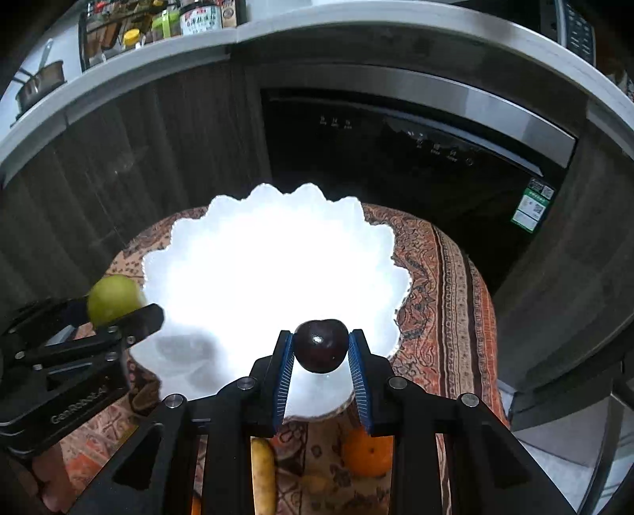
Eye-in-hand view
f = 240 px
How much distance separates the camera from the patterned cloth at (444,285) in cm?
27.8
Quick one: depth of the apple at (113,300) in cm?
11.0
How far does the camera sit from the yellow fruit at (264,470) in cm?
14.4
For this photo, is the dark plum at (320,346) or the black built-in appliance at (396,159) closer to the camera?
dark plum
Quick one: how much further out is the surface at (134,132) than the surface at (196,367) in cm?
8.5
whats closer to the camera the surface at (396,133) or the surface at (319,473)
surface at (319,473)
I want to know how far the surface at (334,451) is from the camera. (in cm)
17.0
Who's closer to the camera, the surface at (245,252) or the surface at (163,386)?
surface at (163,386)
